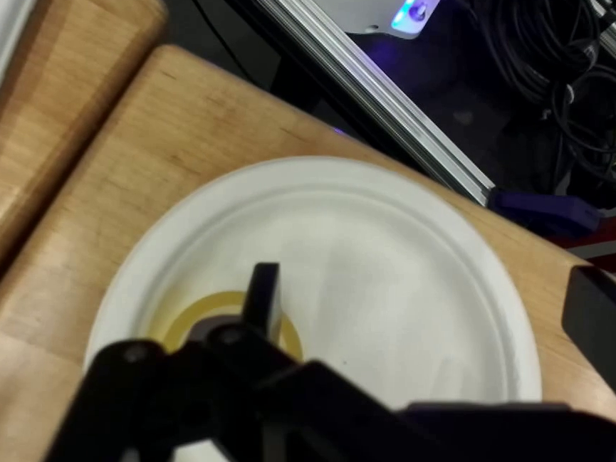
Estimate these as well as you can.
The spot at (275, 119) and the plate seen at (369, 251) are 68 millimetres apart.
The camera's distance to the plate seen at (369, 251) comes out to 196 millimetres.
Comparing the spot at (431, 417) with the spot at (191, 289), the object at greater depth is the spot at (191, 289).
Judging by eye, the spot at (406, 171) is 226 millimetres from the camera.
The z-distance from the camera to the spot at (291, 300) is 190 millimetres.
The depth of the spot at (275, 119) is 216 millimetres.
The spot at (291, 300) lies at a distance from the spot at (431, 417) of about 106 millimetres.
